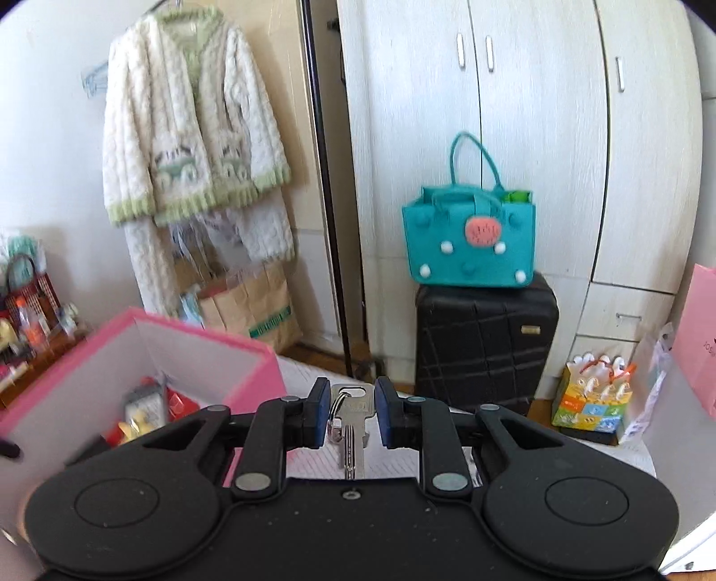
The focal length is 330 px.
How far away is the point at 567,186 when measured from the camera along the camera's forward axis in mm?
696

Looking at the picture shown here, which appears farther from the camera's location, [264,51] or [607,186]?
[264,51]

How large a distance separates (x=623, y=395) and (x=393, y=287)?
85.3 cm

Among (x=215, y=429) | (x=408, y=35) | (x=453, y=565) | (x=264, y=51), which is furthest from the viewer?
(x=264, y=51)

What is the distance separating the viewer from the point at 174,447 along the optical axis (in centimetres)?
7.0

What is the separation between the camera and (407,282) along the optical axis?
1.027 metres

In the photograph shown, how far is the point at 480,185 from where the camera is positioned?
792mm

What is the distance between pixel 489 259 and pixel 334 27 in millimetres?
988

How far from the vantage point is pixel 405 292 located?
3.434 ft

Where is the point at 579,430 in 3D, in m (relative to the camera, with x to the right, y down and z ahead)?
(0.790, 0.410, 0.893)

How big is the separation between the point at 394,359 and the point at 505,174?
74.6 centimetres

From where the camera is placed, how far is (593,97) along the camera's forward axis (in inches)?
21.15

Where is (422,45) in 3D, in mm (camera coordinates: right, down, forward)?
(185, -683, 639)

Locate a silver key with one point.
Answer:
(351, 420)

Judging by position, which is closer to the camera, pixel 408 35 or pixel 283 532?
pixel 283 532

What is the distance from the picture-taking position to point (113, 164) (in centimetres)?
61.4

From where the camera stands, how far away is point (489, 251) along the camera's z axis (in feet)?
2.300

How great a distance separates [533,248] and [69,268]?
1597 mm
